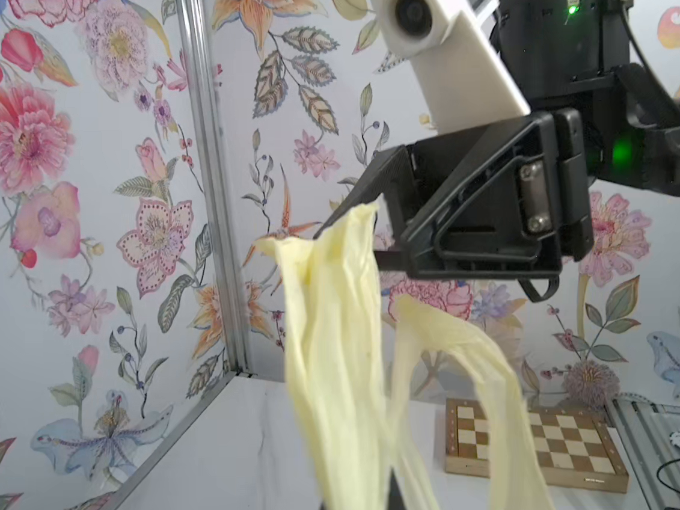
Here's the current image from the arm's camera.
### Work out how far the surface at <388, 104> is from the camera's viewpoint.
1. 27 in
2. 53 in
3. 207 in
4. 105 in
1. 27 in

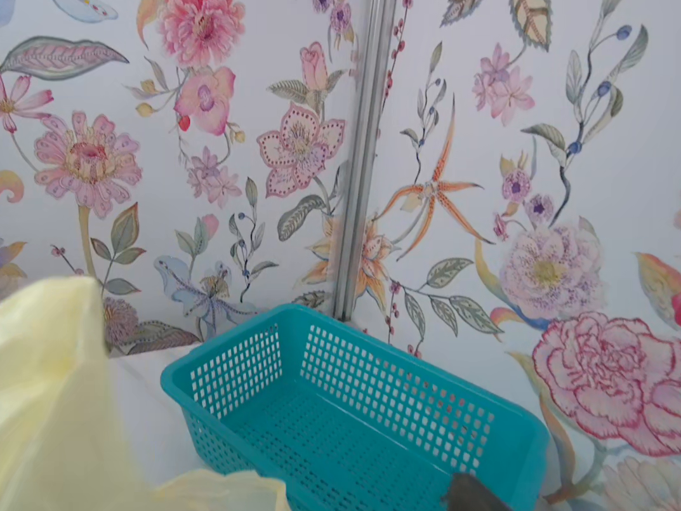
### Work out how far the surface at <235, 145> is from the camera's viewpoint.
1. 27 in
2. 52 in
1. 27 in

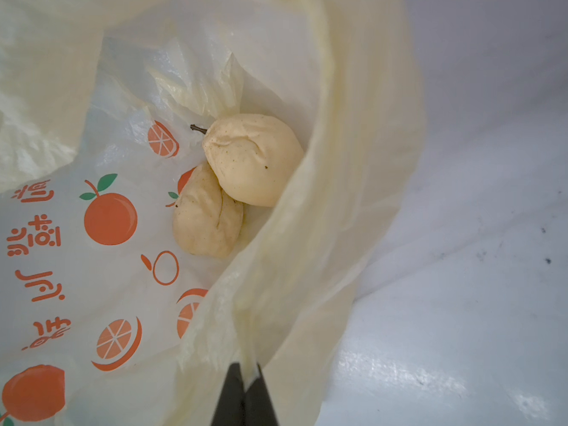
### Work out how far the surface at <130, 281> is from the camera's viewpoint.
1. 4 in
2. 9 in
2. 9 in

